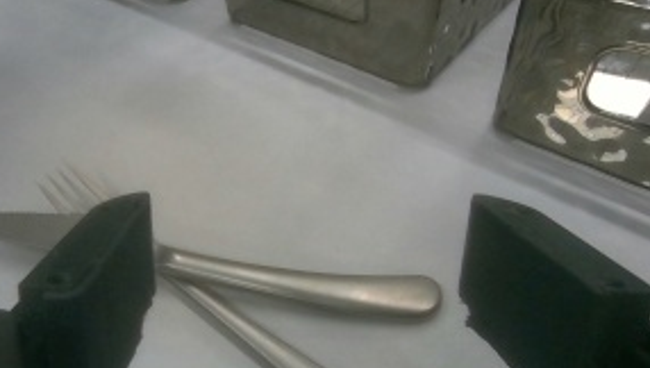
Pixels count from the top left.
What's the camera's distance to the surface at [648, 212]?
approximately 21.8 cm

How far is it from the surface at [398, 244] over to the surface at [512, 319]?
approximately 12.4 cm

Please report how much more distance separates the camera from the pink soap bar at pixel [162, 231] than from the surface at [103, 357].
There isn't a pink soap bar in this view.

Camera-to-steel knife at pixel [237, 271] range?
approximately 19.9 cm

